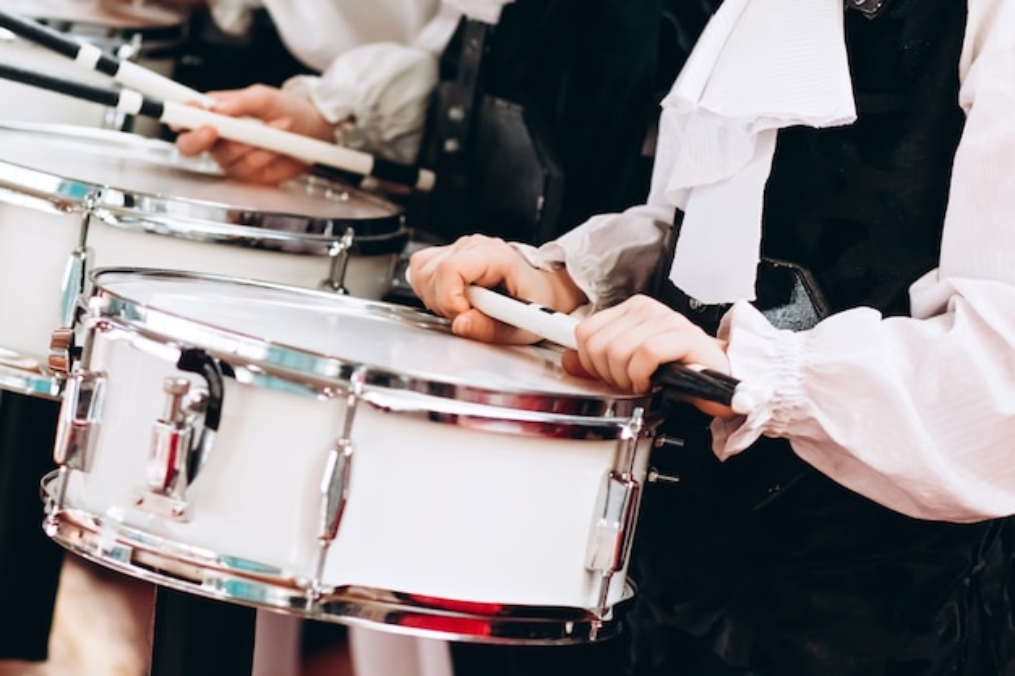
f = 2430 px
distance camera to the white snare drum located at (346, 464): 152 cm
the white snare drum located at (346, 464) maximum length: 37 cm
